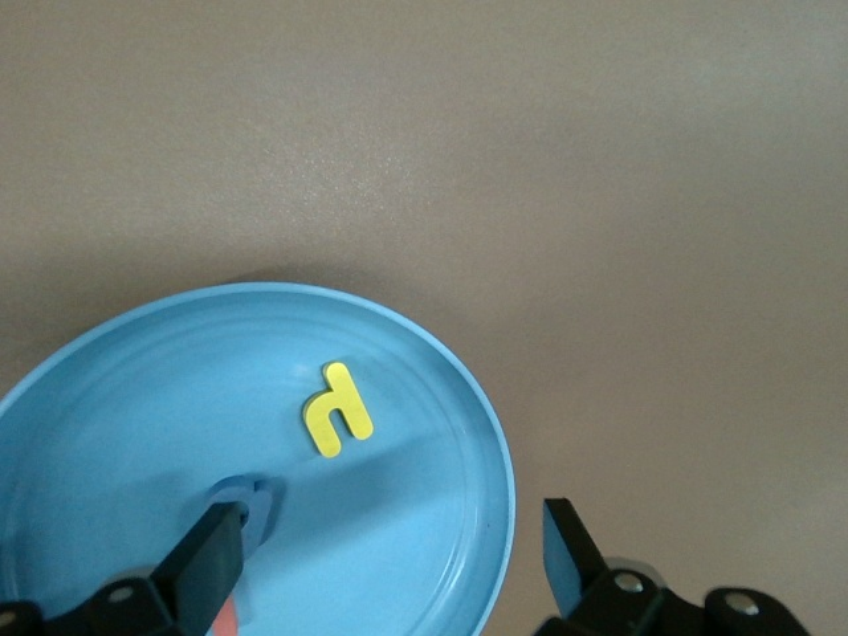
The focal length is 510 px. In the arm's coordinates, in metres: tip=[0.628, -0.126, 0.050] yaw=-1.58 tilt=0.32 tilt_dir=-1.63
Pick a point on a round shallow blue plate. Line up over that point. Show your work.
Round shallow blue plate: pixel (180, 396)
Going straight down, the gripper lands at: (360, 449)
Gap right in the image ≈ -0.065 m
Gap up in the image ≈ 0.029 m
Image right, in the arm's axes = (cos(yaw), sin(yaw)) = (cos(-1.58), sin(-1.58)) = (-0.009, -1.000)
Image up, in the arm's axes = (-sin(yaw), cos(yaw)) = (1.000, -0.009)
Move = gap right * image right + gap up * image up = -0.065 * (-0.009, -1.000) + 0.029 * (1.000, -0.009) = (0.030, 0.065) m
Goal = tip + move = (0.628, -0.126) + (0.030, 0.065) = (0.658, -0.061) m
Distance to move = sqrt(0.030^2 + 0.065^2) = 0.072 m
Lined up to begin with (within 0.02 m)? 0.072 >= 0.02, so no
